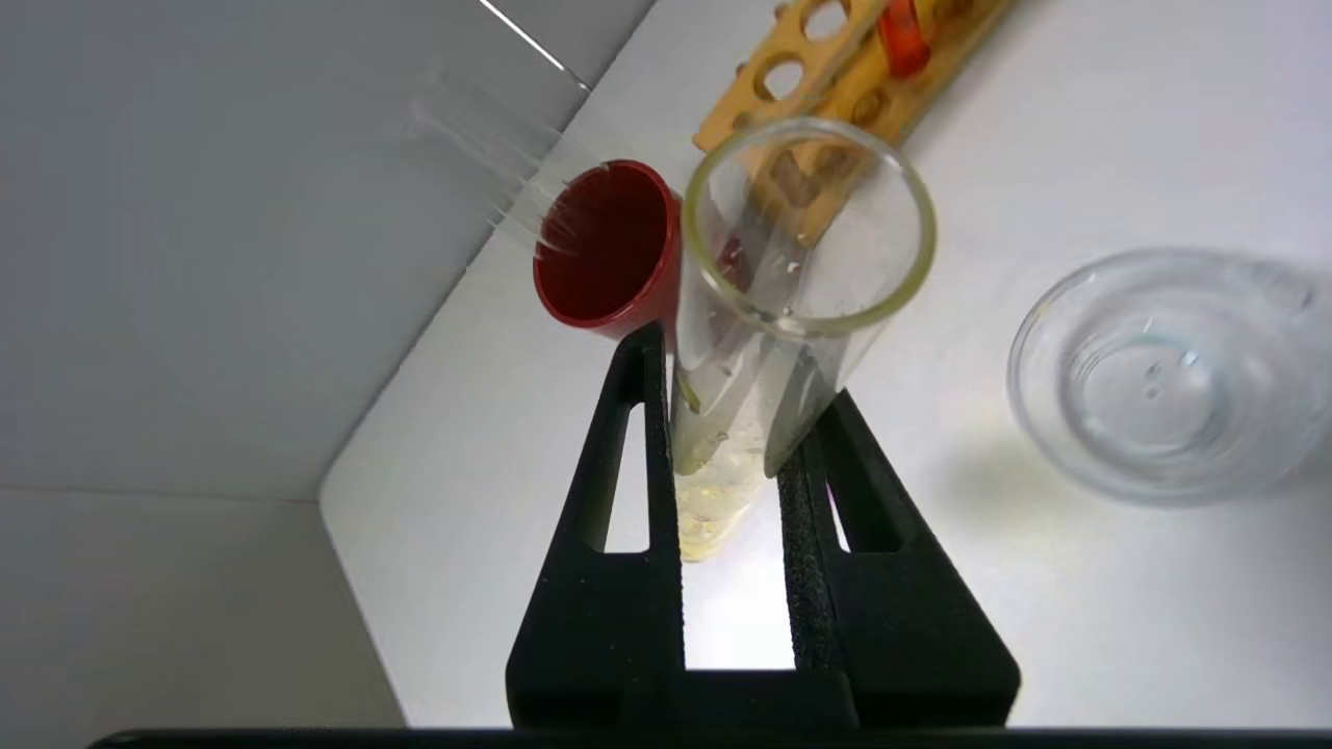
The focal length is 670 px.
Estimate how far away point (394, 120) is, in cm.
40.6
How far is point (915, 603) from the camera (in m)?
0.07
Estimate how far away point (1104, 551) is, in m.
0.26
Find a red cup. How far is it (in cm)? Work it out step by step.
Pixel: (608, 279)
Edges: (603, 334), (611, 161)
Apparent span = sqrt((611 - 603)^2 + (334 - 161)^2) = 173 px
Real span: about 8.4 cm
Depth = focal length * real span / apparent span = 670 * 8.4 / 173 = 32.5 cm
